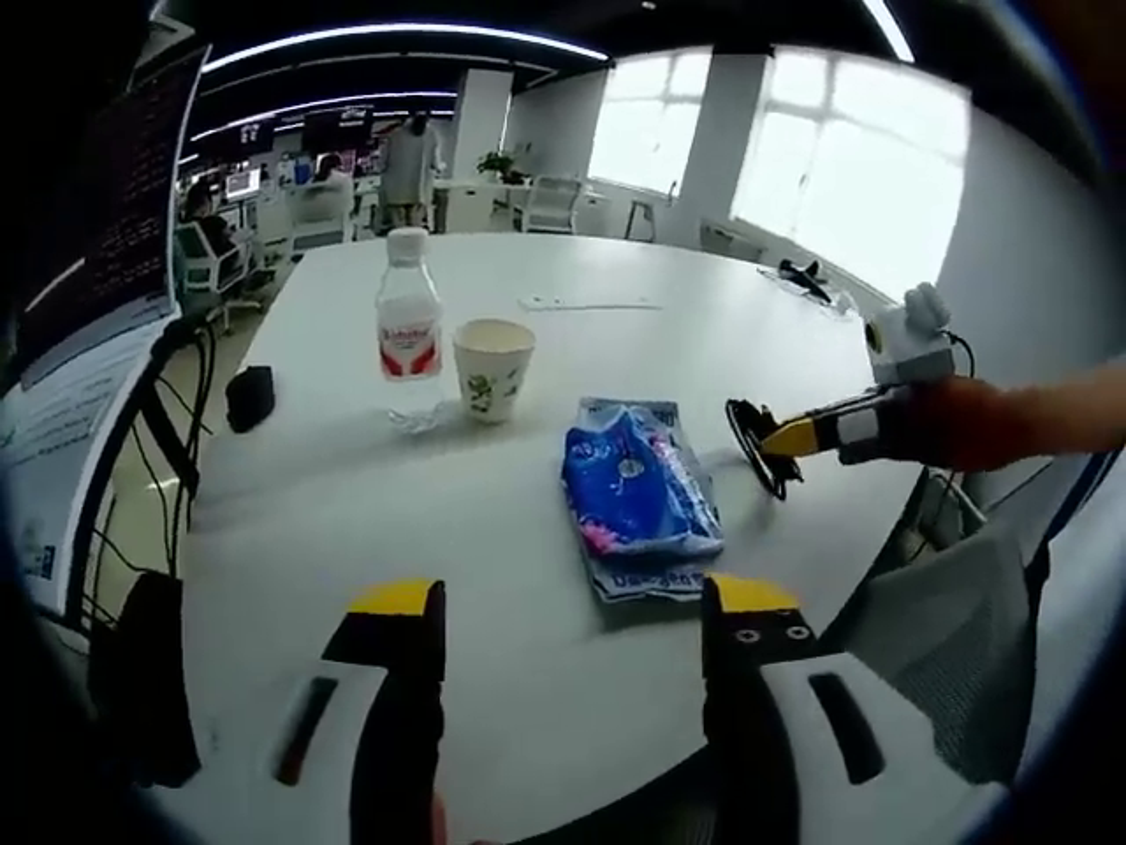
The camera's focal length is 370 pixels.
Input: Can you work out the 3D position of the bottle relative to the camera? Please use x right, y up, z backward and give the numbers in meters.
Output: -0.121, 0.083, -0.245
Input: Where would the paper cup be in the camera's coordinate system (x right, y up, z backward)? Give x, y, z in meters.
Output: -0.059, 0.052, -0.296
